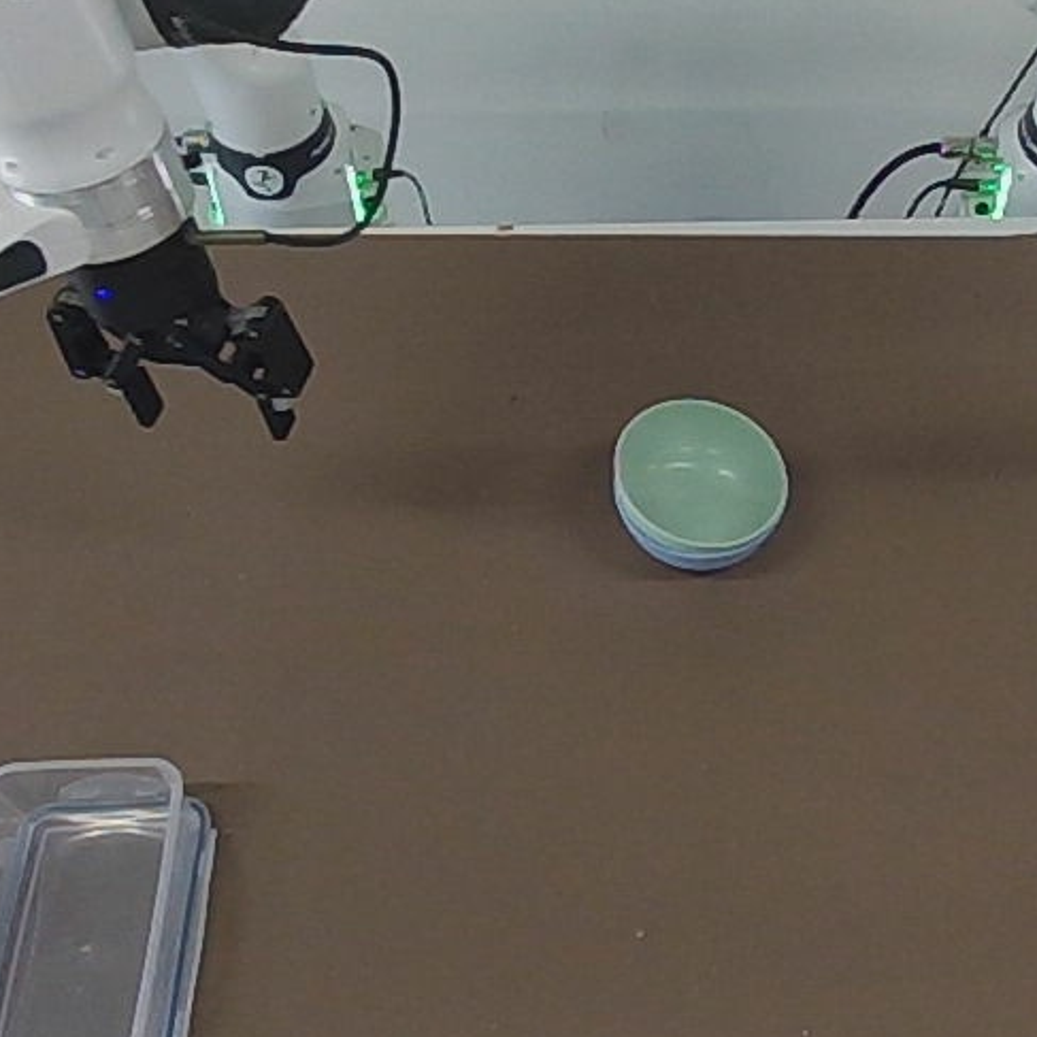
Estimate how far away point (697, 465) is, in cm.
105.3
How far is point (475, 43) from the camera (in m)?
1.787
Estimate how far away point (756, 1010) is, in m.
0.841
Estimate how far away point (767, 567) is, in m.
1.033
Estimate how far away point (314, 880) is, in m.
0.882
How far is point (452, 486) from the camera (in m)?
1.074
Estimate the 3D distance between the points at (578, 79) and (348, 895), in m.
1.294
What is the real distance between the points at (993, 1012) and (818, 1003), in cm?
11.3
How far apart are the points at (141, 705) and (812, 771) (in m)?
0.490
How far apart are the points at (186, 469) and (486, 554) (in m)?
0.266
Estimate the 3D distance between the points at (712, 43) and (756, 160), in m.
0.214
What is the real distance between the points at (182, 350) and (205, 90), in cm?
55.4
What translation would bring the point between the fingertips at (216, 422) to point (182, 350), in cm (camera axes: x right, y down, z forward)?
1.0, -3.8, -8.2
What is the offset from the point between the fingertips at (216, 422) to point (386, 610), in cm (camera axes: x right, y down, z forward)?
7.4, 13.6, 15.9
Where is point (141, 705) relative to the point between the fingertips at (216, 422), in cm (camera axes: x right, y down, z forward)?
-9.3, 20.1, 11.0
